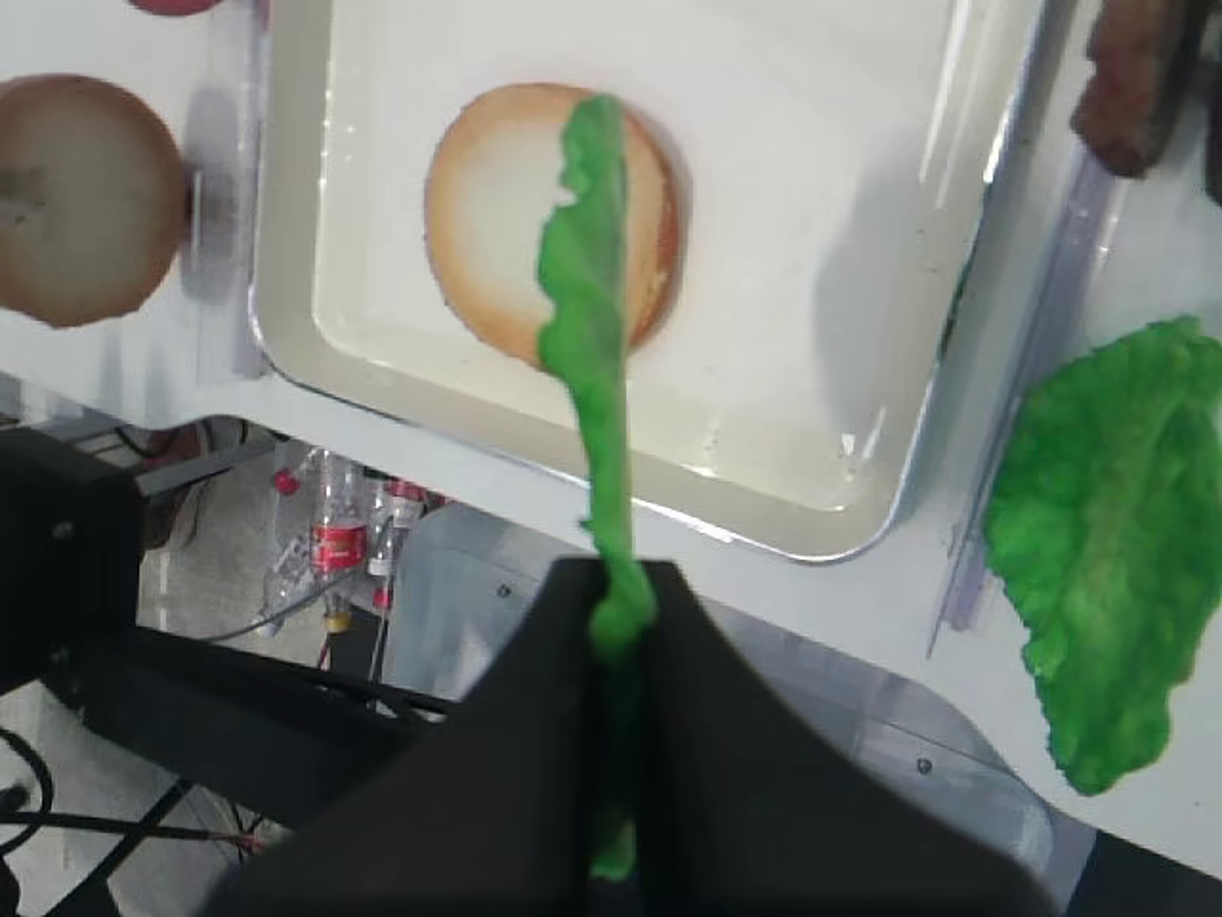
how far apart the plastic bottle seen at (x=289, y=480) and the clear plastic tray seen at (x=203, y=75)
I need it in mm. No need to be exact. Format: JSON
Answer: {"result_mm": 926}
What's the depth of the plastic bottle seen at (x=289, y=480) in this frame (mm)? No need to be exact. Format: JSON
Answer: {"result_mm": 1243}
